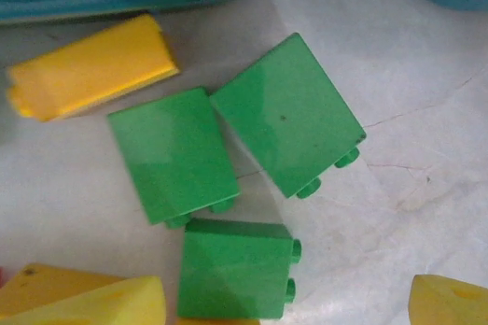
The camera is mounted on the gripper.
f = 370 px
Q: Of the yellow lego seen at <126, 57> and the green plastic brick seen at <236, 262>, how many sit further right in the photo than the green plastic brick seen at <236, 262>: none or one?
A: none
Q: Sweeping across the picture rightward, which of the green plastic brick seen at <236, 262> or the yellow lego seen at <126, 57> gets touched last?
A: the green plastic brick
